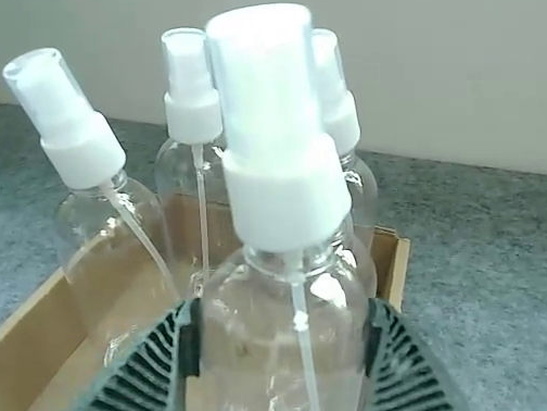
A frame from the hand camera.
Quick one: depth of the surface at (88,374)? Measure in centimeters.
22.9 centimeters.

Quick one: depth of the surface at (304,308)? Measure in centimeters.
10.5 centimeters.

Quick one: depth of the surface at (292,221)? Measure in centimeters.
9.3 centimeters.

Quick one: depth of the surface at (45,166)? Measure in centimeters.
39.5 centimeters.

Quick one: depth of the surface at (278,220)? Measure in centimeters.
9.2 centimeters.

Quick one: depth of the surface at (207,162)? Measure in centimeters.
21.0 centimeters.

